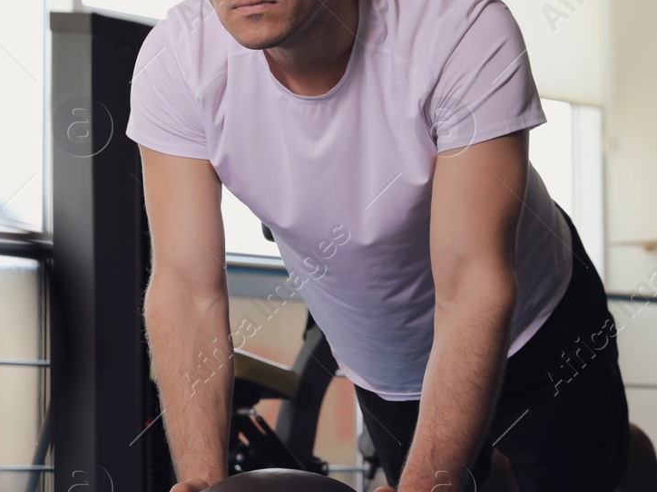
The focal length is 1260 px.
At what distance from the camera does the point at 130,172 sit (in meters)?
3.65

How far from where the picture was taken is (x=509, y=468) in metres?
2.12

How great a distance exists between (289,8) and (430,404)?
440 mm

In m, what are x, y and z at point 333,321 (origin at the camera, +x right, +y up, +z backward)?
(0.01, -0.11, -1.81)

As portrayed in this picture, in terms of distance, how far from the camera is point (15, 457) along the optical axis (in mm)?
3972

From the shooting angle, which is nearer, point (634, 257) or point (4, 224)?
point (4, 224)

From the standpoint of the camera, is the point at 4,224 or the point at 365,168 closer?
the point at 4,224

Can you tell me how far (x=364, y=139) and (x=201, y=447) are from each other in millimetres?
393

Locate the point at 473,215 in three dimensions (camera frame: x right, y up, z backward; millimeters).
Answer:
(152, 32, -1345)

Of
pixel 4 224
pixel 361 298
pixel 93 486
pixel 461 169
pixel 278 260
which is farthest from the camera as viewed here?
pixel 278 260

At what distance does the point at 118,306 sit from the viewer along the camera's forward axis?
3538 mm

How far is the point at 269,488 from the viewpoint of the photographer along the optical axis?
1.24 m

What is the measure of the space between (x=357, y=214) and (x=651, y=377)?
15.4ft

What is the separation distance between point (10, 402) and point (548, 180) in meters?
3.01

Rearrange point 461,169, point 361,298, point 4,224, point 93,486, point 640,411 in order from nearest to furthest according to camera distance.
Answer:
point 4,224
point 461,169
point 361,298
point 93,486
point 640,411

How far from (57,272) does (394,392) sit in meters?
1.51

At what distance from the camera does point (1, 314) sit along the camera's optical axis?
394 cm

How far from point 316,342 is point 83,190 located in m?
0.97

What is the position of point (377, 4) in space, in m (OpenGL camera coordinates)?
(0.06, 0.28, -1.46)

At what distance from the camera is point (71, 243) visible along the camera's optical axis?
479mm

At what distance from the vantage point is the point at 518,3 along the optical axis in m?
6.04

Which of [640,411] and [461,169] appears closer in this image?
[461,169]

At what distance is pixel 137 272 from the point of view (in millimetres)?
3583
